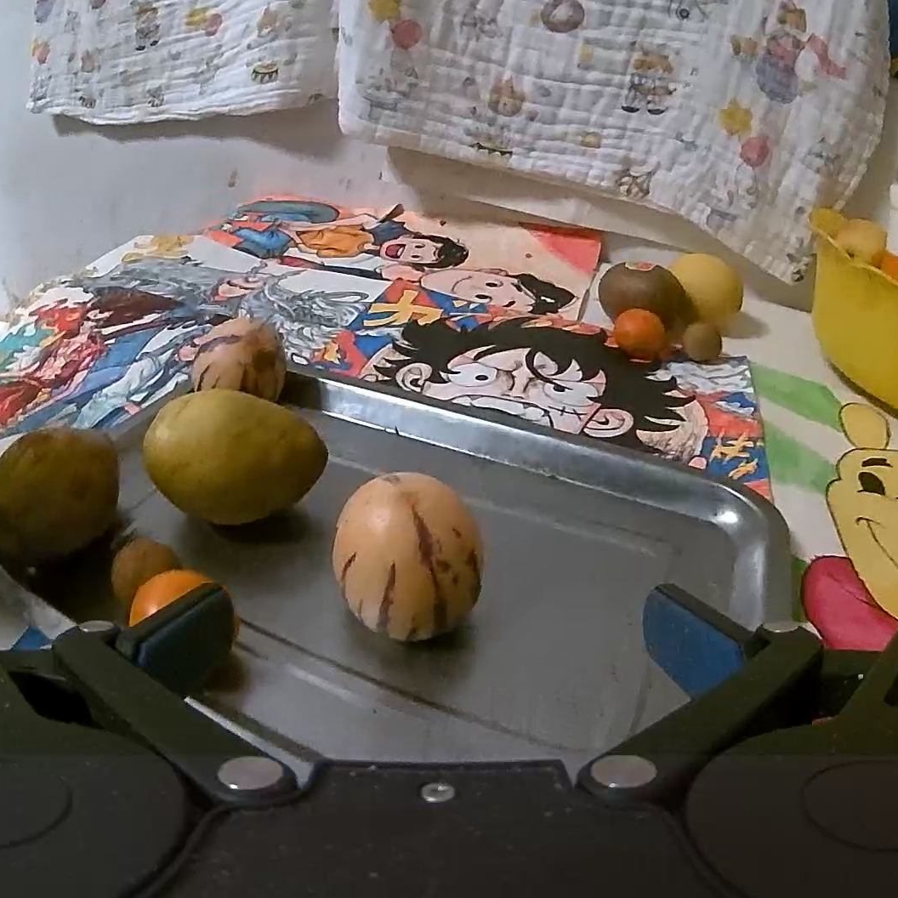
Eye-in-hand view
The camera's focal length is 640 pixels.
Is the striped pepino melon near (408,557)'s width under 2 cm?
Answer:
Nope
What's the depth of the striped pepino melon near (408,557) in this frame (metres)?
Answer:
0.18 m
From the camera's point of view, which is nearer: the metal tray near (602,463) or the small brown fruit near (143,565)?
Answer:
The small brown fruit
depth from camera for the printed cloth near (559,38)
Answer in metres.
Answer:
0.44 m
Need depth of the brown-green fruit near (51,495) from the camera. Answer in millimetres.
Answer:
198 mm
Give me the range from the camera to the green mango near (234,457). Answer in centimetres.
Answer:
22 cm
